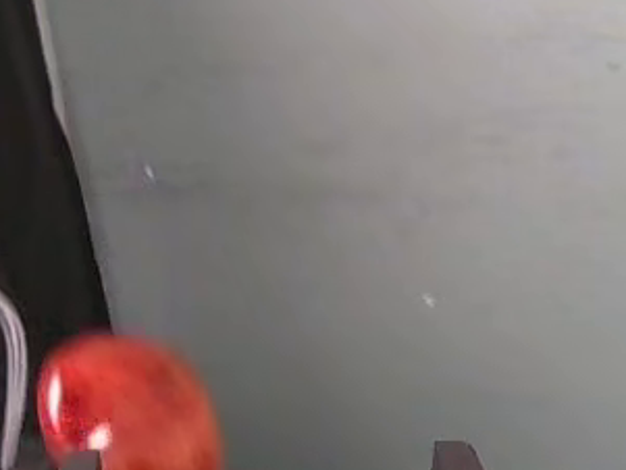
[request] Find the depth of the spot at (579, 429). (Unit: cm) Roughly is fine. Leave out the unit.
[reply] 80
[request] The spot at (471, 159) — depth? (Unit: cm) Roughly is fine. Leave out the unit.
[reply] 77
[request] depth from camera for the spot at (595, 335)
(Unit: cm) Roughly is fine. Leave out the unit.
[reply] 77
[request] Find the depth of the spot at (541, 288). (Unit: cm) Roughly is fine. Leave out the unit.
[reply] 78
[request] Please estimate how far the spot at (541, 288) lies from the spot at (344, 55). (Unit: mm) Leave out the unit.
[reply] 282
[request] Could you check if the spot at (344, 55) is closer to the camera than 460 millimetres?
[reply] no
